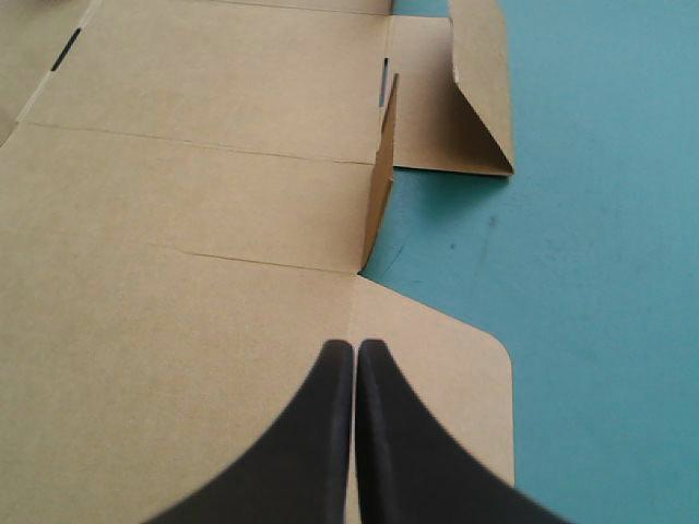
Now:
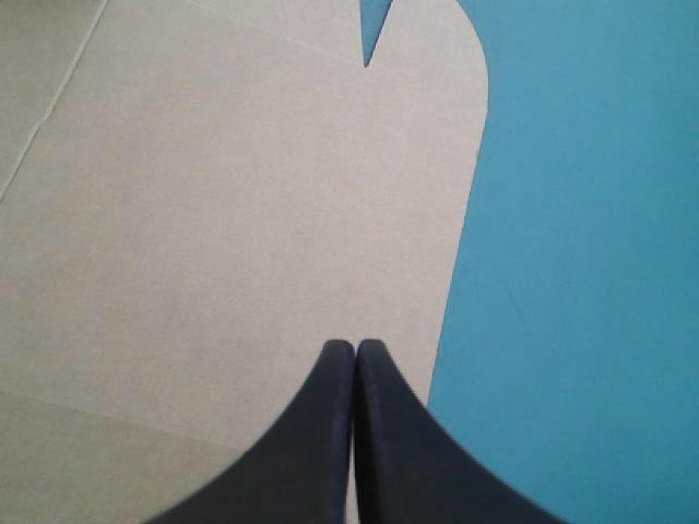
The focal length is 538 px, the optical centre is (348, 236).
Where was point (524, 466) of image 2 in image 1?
out of view
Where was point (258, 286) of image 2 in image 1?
hidden
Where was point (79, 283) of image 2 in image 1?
[211, 406]
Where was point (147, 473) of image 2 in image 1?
out of view
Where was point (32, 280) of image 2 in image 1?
[169, 399]
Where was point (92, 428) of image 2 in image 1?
out of view
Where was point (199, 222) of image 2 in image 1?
hidden
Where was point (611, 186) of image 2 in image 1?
out of view
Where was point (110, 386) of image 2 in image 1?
out of view
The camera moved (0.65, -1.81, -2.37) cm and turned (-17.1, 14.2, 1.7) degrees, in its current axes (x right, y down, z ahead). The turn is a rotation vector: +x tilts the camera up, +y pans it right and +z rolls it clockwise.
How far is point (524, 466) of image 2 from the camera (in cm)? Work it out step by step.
In image 1: out of view, so can't triangulate
Depth ≈ 34.9 cm
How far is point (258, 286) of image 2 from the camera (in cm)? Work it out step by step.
In image 1: hidden, so can't triangulate
Depth ≈ 33.9 cm
